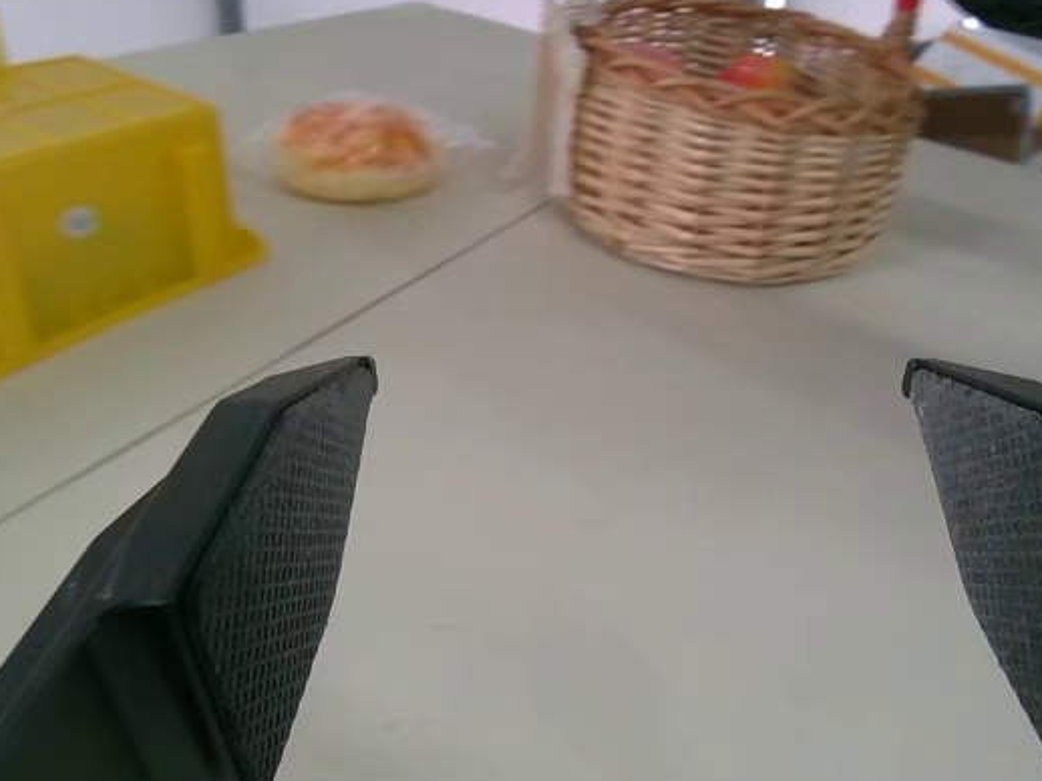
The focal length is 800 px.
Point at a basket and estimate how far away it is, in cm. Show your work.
Position in the image: (743, 143)
Edges: (572, 124), (905, 157)
Apparent size = sqrt((905 - 572)**2 + (157 - 124)**2) = 335 px
Physical size ~ 16.9 cm
Distance from the camera = focal length * physical size / apparent size = 800 * 16.9 / 335 = 40.4 cm
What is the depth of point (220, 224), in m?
0.368
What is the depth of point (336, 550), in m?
0.088
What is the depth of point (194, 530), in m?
0.062
